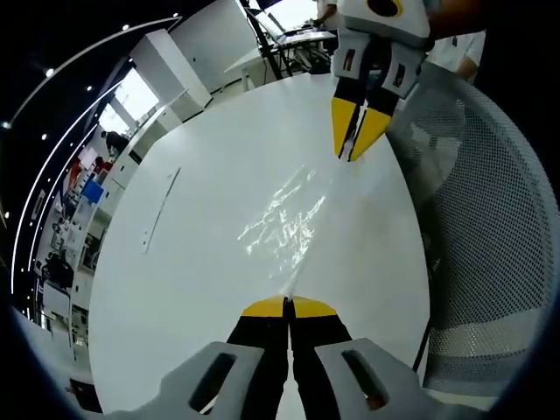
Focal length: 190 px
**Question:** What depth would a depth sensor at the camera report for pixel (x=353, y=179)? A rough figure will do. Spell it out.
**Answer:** Eleven inches

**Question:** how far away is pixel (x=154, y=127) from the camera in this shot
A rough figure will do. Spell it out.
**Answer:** Eighty-eight inches

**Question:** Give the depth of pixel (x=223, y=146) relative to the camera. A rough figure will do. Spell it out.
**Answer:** Nineteen inches

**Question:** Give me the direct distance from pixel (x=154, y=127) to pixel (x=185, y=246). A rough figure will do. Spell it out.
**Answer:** One hundred twenty inches

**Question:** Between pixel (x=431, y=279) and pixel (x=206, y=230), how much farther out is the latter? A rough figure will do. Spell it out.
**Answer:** Seven inches

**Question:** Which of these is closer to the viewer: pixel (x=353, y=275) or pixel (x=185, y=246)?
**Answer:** Pixel (x=353, y=275)

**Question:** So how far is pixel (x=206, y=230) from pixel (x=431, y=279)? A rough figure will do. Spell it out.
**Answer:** Fifteen inches

